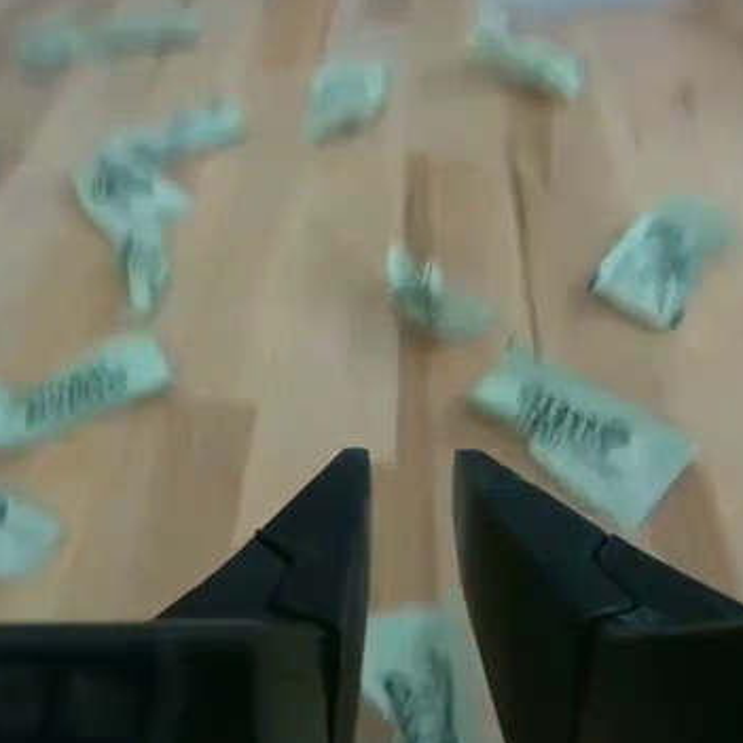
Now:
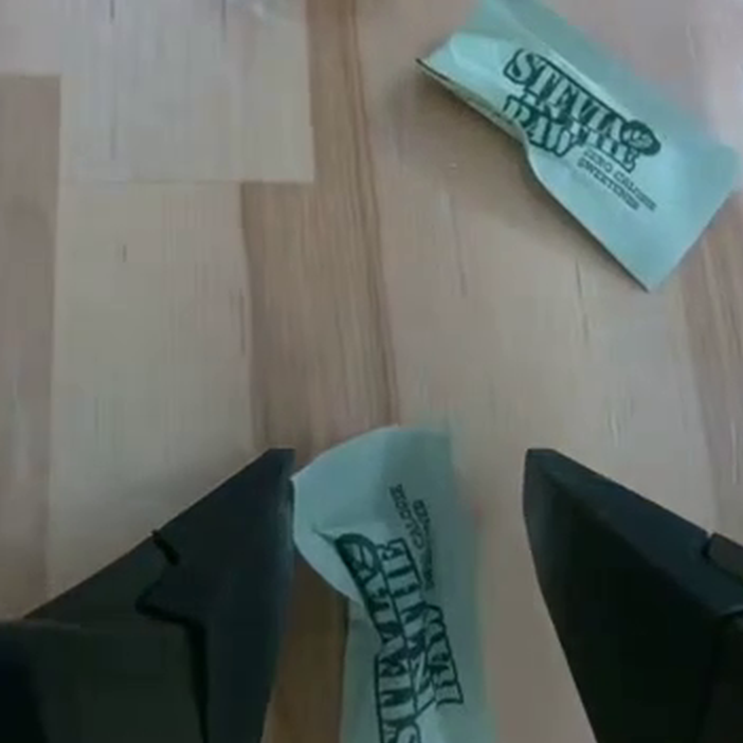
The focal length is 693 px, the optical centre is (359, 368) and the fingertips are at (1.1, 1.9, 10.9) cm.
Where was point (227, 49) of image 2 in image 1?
[351, 389]
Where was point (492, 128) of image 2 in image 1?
[510, 432]
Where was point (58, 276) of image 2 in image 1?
[239, 511]
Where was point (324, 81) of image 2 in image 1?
[406, 407]
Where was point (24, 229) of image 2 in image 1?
[225, 487]
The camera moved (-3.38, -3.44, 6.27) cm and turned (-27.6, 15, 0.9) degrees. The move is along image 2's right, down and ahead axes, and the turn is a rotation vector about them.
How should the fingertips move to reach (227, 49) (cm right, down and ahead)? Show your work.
Same point in image 1: (351, 389)
Lens distortion: small
Without the rotation = (351, 389) rotated by (27.6, -15, -0.9) degrees = (146, 25)
Parallax in x = 146 - 227 = -81 px
Pixels from centre = 146 - 359 = -213 px
Depth = (focal length · move right - pixels from centre · move ahead) / parallax = (693 · (-3.38) - (-213) · 6.27) / (-81) = (-2342.34 - (-1335.51)) / (-81) = -1006.83 / (-81) = 12.4 cm
Right of the camera = (x - centre x) · depth / focal length = (227 - 359) · 12.4 / 693 = -2.4 cm
Down from the camera = (y - centre y) · depth / focal length = (49 - 368) · 12.4 / 693 = -5.7 cm
From the fingertips = (right, down, depth) - fingertips = (-2.4, -5.7, 12.4) - (1.1, 1.9, 10.9) = (-3.5, -7.6, 1.5) cm
Would closing now pinch that exact spot? no
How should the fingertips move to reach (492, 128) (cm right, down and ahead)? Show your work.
Same point in image 1: (510, 432)
Lens distortion: small
Without the rotation = (510, 432) rotated by (27.6, -15, -0.9) degrees = (325, 83)
Parallax in x = 325 - 492 = -167 px
Pixels from centre = 325 - 359 = -34 px
Depth = (focal length · move right - pixels from centre · move ahead) / parallax = (693 · (-3.38) - (-34) · 6.27) / (-167) = (-2342.34 - (-213.18)) / (-167) = -2129.16 / (-167) = 12.7 cm
Right of the camera = (x - centre x) · depth / focal length = (492 - 359) · 12.7 / 693 = 2.4 cm
Down from the camera = (y - centre y) · depth / focal length = (128 - 368) · 12.7 / 693 = -4.4 cm
From the fingertips = (right, down, depth) - fingertips = (2.4, -4.4, 12.7) - (1.1, 1.9, 10.9) = (1.3, -6.3, 1.8) cm
Would closing now pinch that exact spot? no
